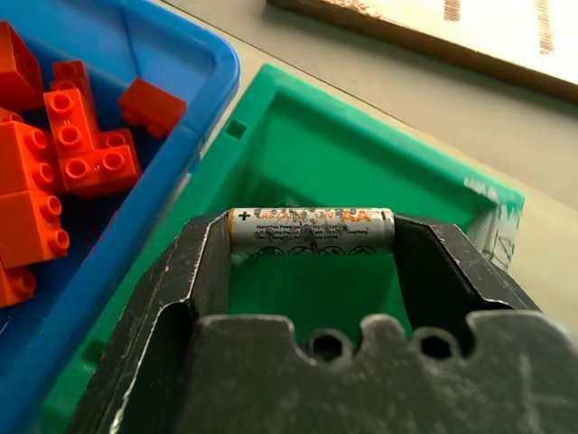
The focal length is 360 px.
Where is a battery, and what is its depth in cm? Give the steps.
Pixel: (262, 231)
Edges: (230, 231), (394, 231)
Apparent size = 394 - 230 = 164 px
Physical size ≈ 4.5 cm
Distance = focal length * physical size / apparent size = 360 * 4.5 / 164 = 9.9 cm
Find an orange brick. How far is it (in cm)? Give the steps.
Pixel: (32, 237)
Edges: (24, 192), (37, 261)
Apparent size = sqrt((37 - 24)^2 + (261 - 192)^2) = 70 px
Physical size ≈ 2.9 cm
Distance = focal length * physical size / apparent size = 360 * 2.9 / 70 = 14.9 cm
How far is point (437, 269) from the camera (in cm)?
7.2
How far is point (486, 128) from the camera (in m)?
0.243
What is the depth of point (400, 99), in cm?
23.8
